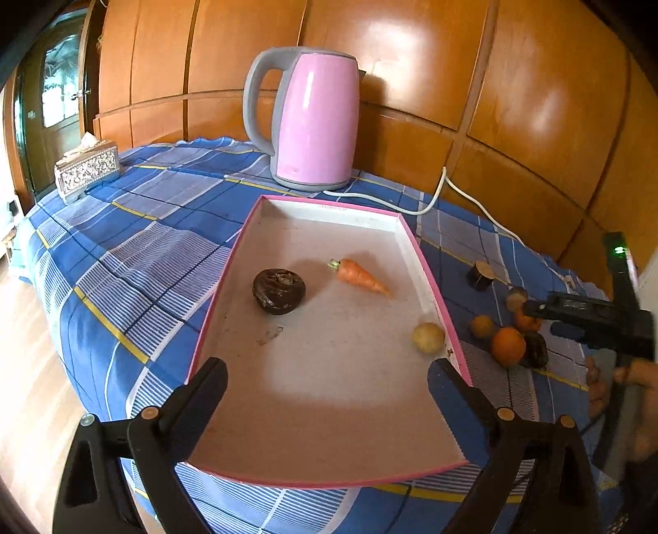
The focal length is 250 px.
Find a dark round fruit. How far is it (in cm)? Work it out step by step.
Position in the image: (279, 290)
Edges: (252, 291), (305, 291)
Size in the image = 305 - 252 = 53 px
True size: about 4.3 cm
Depth = focal length * true size / size in the image = 250 * 4.3 / 53 = 20.3 cm
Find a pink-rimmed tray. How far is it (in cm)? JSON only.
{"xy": [327, 401], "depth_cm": 16.1}
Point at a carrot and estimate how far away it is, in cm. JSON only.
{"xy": [348, 271], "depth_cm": 23.7}
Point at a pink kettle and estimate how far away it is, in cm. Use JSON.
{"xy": [311, 147], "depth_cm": 34.5}
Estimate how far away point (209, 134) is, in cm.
59.5
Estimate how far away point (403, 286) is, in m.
0.257
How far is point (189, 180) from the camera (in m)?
0.391
